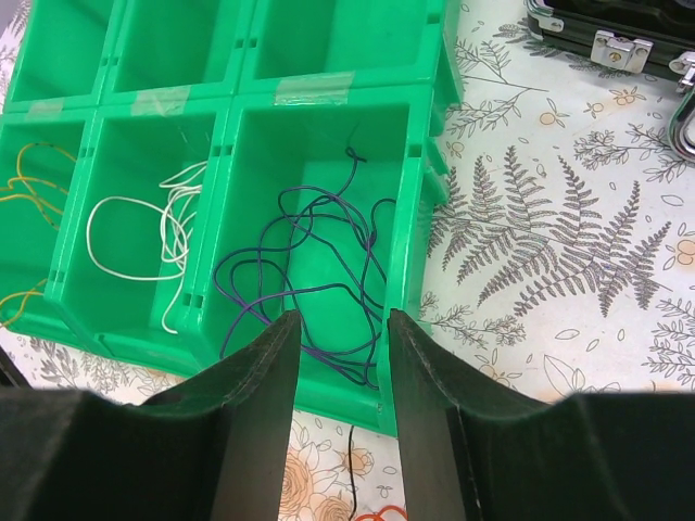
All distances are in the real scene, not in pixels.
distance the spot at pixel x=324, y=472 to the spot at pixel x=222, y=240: 6 inches.
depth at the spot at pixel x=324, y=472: 11 inches.
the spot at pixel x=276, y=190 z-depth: 11 inches.
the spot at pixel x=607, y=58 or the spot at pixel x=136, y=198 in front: The spot at pixel x=607, y=58.
